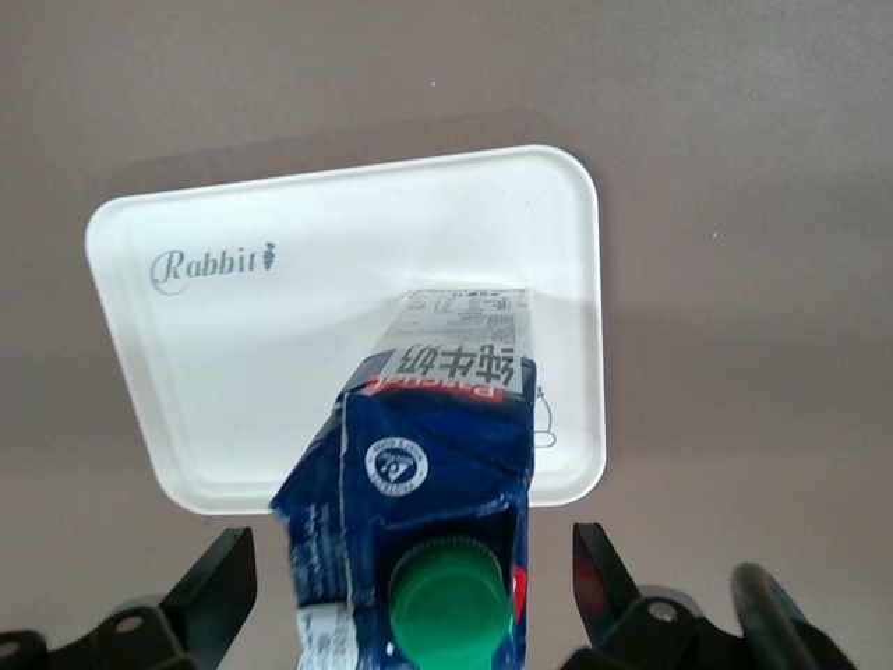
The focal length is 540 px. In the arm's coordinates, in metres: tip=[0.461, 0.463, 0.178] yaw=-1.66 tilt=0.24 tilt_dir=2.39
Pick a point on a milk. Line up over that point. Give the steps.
Milk: at (420, 480)
Going straight down, the gripper lands at: (414, 533)
Offset right in the image ~ 0.005 m
Offset up in the image ~ 0.027 m
Image right, in the arm's axes = (cos(yaw), sin(yaw)) = (cos(-1.66), sin(-1.66)) = (-0.089, -0.996)
Image up, in the arm's axes = (-sin(yaw), cos(yaw)) = (0.996, -0.089)
Move = offset right * image right + offset up * image up = 0.005 * (-0.089, -0.996) + 0.027 * (0.996, -0.089) = (0.026, -0.007) m
Target = tip + move = (0.461, 0.463) + (0.026, -0.007) = (0.487, 0.456) m
Distance to move = sqrt(0.026**2 + (-0.007)**2) = 0.027 m
Lined up already (within 0.02 m)? 0.027 >= 0.02, so no
